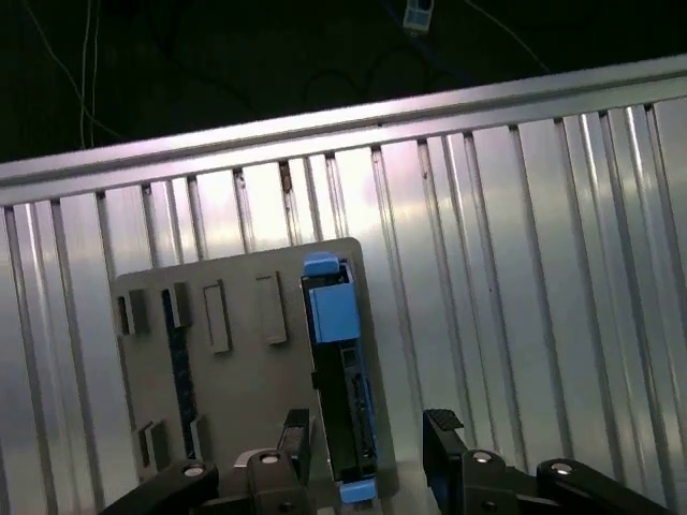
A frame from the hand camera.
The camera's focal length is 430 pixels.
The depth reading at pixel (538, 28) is one hundred twenty centimetres.
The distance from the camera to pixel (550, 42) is one hundred twenty centimetres.
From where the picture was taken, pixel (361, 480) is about twenty centimetres away.
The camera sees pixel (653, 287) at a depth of thirty-six centimetres.
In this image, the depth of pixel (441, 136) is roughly thirty-six centimetres.
